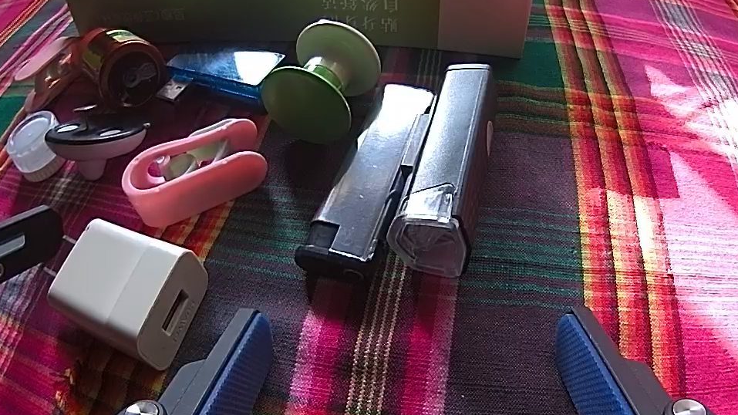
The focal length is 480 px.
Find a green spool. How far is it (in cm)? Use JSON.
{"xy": [304, 99], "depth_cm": 15.0}
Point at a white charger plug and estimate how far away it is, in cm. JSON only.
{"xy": [133, 290], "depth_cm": 10.6}
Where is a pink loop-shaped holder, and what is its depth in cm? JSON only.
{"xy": [163, 203], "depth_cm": 13.4}
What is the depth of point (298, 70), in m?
0.141
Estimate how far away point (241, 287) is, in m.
0.129
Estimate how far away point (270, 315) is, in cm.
12.4
